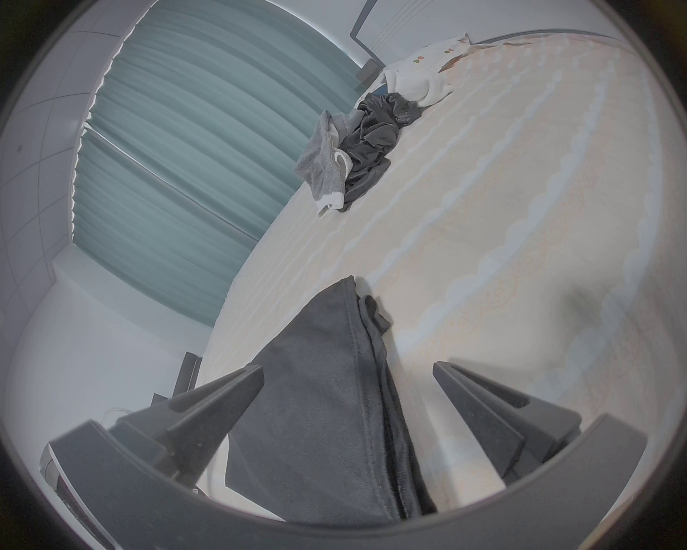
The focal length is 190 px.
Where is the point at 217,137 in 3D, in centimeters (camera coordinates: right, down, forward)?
(-98.9, -107.6, 106.6)

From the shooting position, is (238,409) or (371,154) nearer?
(238,409)

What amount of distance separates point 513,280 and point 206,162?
186.7 centimetres

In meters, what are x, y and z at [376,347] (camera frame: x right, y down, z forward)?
(0.024, 0.053, 0.131)

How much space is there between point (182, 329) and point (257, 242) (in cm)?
164.8

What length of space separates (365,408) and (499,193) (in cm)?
18.9

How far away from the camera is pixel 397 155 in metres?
0.29

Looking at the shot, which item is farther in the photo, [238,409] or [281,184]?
[281,184]

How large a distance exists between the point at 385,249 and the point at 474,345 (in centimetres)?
12.6

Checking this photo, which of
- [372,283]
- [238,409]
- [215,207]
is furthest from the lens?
[215,207]

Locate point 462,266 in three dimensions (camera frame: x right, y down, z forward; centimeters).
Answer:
(8.5, -0.6, 11.8)

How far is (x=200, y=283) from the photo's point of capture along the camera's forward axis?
182.5 cm

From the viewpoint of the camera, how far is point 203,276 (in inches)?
70.51

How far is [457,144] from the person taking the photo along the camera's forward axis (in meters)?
0.18

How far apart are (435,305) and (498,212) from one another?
87 mm

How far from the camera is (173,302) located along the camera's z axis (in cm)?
187.6

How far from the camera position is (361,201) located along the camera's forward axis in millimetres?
298

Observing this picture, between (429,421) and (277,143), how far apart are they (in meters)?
1.68

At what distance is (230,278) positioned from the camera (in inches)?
74.30

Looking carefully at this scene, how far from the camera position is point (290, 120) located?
1.13 m

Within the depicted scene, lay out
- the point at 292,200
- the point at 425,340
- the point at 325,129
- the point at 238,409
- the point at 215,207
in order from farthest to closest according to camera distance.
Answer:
the point at 215,207, the point at 292,200, the point at 325,129, the point at 425,340, the point at 238,409

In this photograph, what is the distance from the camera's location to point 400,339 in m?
0.13

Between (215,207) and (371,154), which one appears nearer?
(371,154)
